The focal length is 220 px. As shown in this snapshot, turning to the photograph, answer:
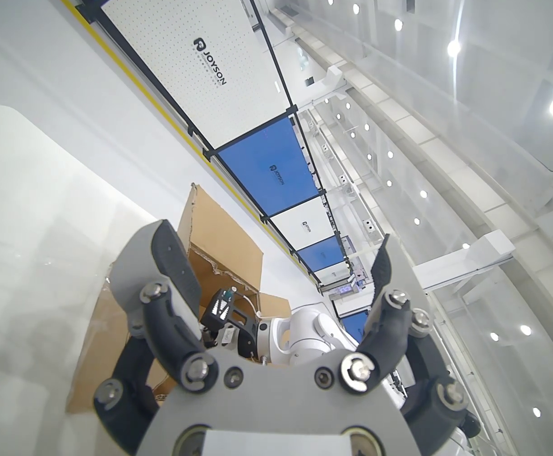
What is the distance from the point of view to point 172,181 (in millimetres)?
1693

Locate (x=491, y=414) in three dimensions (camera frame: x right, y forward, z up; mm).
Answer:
(6581, 5634, -5746)

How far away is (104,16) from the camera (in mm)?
1397

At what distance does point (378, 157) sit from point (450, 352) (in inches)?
282.29

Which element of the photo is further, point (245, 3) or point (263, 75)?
point (263, 75)

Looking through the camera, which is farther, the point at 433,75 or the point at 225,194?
the point at 433,75

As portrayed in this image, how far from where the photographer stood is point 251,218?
3.141 m

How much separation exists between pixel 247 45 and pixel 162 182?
135.5 cm

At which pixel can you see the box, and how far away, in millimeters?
[220, 240], 474 millimeters

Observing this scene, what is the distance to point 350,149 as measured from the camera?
8808 millimetres

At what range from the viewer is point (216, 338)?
406 mm

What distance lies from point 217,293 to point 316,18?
12758mm

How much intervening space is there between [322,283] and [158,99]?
18.708ft

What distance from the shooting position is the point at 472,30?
4.544m

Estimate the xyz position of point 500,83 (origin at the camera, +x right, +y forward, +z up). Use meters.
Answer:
(5.555, 4.629, 3.591)

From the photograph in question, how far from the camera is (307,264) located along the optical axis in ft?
17.013

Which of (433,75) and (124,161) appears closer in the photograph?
(124,161)

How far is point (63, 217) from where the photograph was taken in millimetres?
355
